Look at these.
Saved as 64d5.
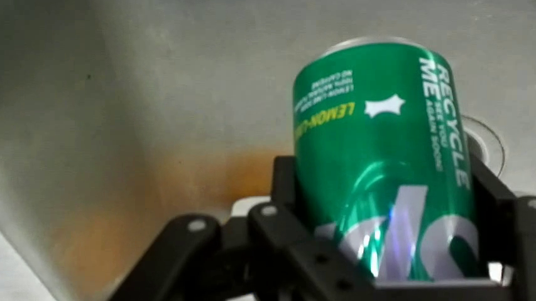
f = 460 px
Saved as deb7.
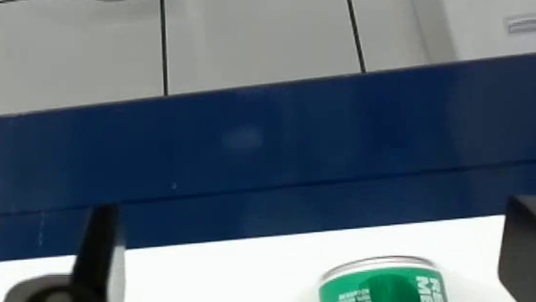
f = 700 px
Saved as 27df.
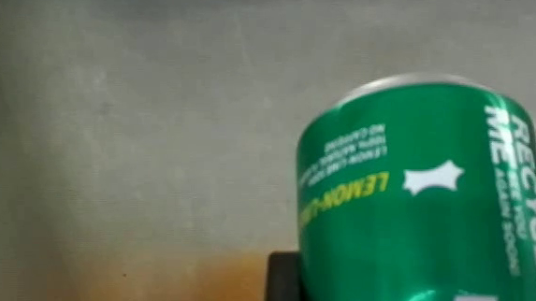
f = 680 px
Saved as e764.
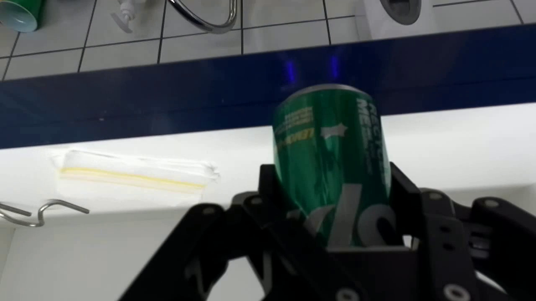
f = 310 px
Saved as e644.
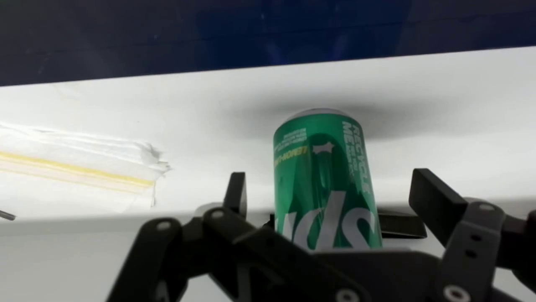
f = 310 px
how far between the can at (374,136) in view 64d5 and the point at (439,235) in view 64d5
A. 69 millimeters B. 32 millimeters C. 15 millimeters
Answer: B.
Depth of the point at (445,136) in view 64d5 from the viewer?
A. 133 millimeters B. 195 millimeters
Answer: A.
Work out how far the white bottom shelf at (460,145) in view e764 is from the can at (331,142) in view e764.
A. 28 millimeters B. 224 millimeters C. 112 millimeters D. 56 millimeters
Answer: B.
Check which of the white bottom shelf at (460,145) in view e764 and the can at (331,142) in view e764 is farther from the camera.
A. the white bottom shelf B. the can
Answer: A.
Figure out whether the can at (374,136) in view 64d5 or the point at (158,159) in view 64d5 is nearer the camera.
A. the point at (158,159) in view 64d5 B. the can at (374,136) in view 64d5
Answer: B.
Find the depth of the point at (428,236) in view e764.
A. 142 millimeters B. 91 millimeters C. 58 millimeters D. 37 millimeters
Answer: B.
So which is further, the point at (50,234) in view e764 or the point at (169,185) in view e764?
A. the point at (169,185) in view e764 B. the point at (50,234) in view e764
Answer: B.
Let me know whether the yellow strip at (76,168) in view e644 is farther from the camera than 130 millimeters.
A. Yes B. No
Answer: A.
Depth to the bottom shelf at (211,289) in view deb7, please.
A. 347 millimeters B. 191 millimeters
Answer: A.
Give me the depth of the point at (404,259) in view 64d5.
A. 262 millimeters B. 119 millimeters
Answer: B.
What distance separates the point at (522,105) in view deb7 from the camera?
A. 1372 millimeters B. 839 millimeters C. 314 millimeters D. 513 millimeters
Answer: C.
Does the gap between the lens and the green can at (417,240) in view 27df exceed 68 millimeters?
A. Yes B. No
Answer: A.
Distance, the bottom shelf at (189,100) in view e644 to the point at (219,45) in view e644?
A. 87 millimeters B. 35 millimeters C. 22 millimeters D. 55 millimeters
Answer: B.
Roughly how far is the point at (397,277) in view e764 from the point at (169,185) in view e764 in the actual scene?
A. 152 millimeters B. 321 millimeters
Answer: B.
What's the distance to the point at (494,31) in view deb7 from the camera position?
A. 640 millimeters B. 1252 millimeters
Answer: A.
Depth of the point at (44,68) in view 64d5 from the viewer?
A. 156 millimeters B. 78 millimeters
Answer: A.
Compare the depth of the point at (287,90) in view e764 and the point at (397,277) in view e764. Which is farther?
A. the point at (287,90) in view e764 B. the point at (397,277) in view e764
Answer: A.
